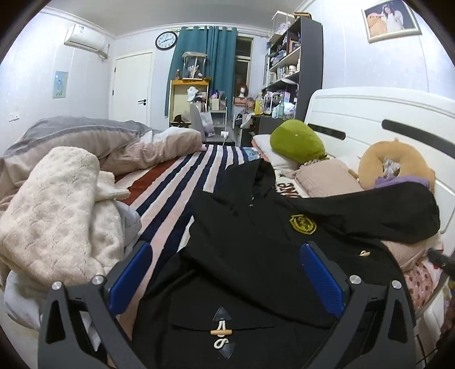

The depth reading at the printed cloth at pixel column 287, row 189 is 724 mm.
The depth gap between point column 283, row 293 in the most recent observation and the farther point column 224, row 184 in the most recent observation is 403 mm.
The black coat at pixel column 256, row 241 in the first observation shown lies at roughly 389 mm from the camera.
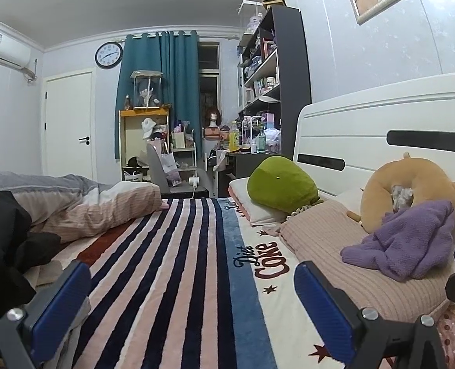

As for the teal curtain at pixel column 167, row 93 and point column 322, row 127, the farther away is the teal curtain at pixel column 167, row 93.
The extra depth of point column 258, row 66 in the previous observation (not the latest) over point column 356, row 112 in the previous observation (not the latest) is 1811 mm.
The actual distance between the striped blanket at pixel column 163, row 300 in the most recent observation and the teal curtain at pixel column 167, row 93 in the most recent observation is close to 3006 mm.
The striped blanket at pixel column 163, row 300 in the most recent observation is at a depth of 511 mm.
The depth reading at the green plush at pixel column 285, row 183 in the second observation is 1041 mm.
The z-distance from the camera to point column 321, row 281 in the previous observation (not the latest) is 76 mm.
